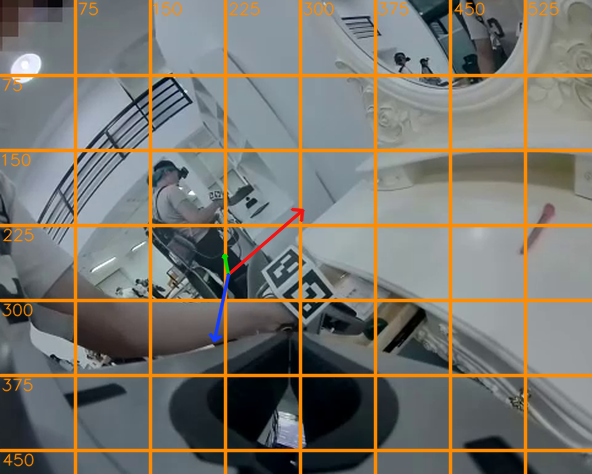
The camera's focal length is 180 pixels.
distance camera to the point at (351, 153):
79.7 centimeters
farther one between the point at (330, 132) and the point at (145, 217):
The point at (145, 217)
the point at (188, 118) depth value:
264.1 centimeters
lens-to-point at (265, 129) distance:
106.3 centimeters
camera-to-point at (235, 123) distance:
100.5 centimeters
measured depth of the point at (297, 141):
112.2 centimeters
